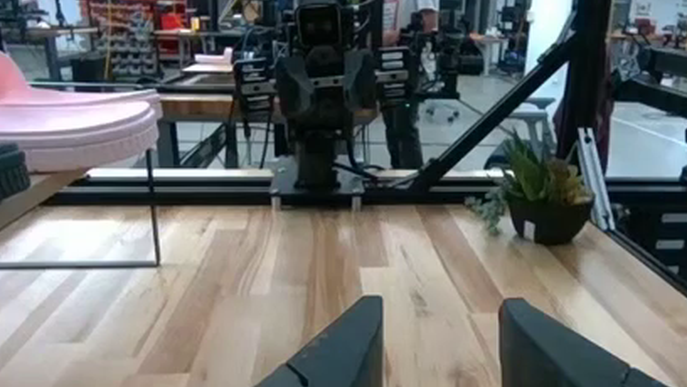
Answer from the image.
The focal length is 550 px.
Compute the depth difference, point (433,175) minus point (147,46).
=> -4589 mm.
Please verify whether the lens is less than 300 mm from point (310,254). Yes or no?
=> No.
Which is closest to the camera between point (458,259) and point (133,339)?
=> Point (133,339).
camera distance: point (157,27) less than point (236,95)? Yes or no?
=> No.
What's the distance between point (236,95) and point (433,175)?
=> 1123 mm.
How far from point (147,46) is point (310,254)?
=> 5269 mm.
